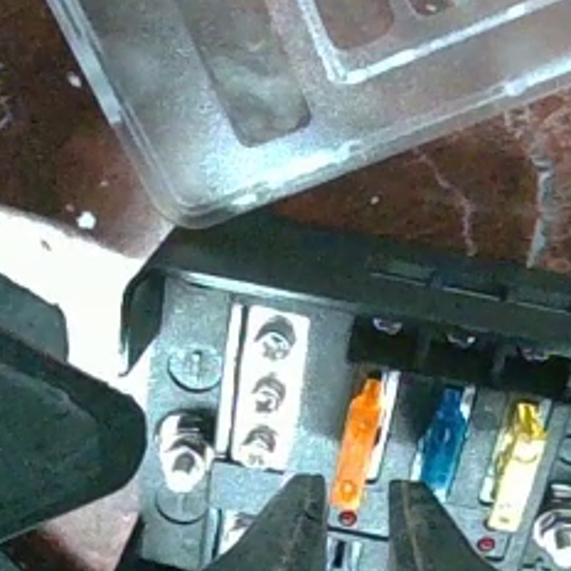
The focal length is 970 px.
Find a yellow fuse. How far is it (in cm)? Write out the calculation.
Location: (523, 439)
Endpoints: (495, 530), (534, 405)
Span in the image = sqrt((534 - 495)**2 + (530 - 405)**2) = 131 px
True span ~ 2.2 cm
Distance from the camera = focal length * true span / span in the image = 970 * 2.2 / 131 = 16.3 cm
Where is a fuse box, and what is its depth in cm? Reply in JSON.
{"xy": [360, 360], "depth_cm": 15.0}
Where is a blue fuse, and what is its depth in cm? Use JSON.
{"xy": [446, 431], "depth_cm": 15.5}
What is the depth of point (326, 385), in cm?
15.6
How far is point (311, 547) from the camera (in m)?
0.11
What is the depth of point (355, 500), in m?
0.16
